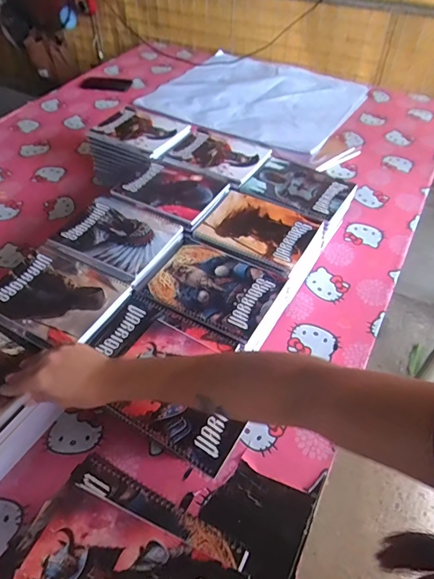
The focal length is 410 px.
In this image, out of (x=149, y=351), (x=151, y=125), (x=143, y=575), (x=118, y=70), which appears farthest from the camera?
(x=118, y=70)

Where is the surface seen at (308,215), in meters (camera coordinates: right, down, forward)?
(0.179, -0.144, 0.797)

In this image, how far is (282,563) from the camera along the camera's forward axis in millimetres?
508

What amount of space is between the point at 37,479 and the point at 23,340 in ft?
0.648

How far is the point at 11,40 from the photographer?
2209 millimetres

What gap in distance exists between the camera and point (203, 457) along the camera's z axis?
1.630 ft

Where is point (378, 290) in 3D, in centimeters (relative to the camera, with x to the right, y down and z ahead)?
(32.0, 0.3, 80.9)

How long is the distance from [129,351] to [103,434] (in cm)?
13.3

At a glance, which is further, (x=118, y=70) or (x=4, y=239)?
(x=118, y=70)

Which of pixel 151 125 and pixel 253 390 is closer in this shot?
pixel 253 390

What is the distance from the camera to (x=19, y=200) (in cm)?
100.9

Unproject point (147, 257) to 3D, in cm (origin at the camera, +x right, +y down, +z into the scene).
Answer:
(-12.1, -5.6, 70.9)

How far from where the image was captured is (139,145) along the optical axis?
0.943 m

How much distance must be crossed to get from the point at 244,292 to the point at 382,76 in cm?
134.2

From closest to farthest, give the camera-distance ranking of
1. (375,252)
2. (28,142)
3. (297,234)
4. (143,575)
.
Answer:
(143,575) → (297,234) → (375,252) → (28,142)

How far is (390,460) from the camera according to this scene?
1.073 feet

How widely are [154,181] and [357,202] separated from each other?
1.611ft

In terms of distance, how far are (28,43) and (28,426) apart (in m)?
2.101

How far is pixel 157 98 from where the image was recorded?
1.342 m

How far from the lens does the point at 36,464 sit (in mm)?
588

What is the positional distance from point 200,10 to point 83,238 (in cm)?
136.8

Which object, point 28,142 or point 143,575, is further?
point 28,142

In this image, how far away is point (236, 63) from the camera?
153.7 cm
